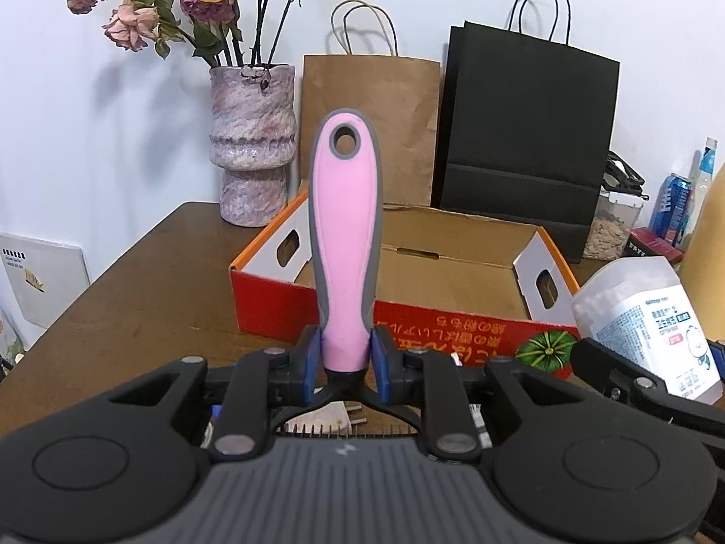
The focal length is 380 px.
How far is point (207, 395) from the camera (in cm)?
8.7
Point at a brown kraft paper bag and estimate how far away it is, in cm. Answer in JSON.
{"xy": [395, 91], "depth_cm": 49.8}
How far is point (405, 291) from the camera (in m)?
0.432
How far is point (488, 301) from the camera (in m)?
0.420
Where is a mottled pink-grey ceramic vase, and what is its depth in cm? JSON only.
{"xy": [254, 116], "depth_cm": 47.0}
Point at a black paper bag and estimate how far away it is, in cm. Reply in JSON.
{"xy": [527, 106], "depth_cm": 44.4}
